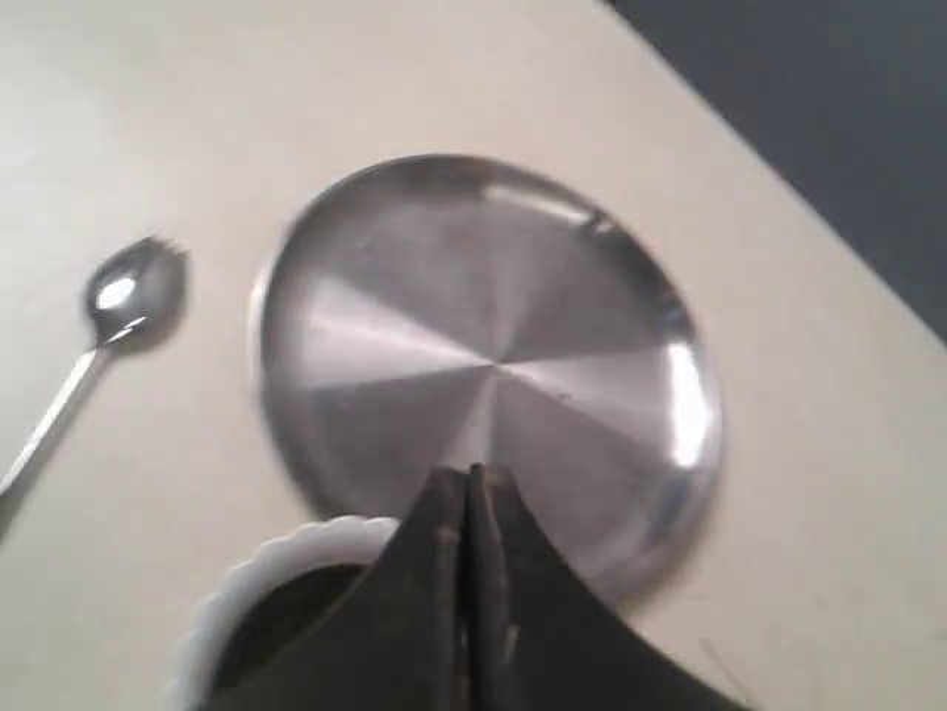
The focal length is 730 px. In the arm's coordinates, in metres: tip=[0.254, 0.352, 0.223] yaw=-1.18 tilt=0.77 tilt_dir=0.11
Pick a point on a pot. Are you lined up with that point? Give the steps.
Pot: at (283, 571)
Spot straight below the gripper: (336, 572)
Offset right in the picture ≈ -0.021 m
Offset up in the picture ≈ 0.000 m
Picture right, in the arm's axes = (cos(yaw), sin(yaw)) = (cos(-1.18), sin(-1.18)) = (0.381, -0.925)
Picture up, in the arm's axes = (-sin(yaw), cos(yaw)) = (0.925, 0.381)
Move = offset right × picture right + offset up × picture up = -0.021 × (0.381, -0.925) + 0.000 × (0.925, 0.381) = (-0.008, 0.019) m
Target = tip + move = (0.254, 0.352) + (-0.008, 0.019) = (0.246, 0.371) m
Length of the move = √((-0.008)² + 0.019²) = 0.021 m
Lined up (within 0.02 m)? 0.021 ≥ 0.02, so no
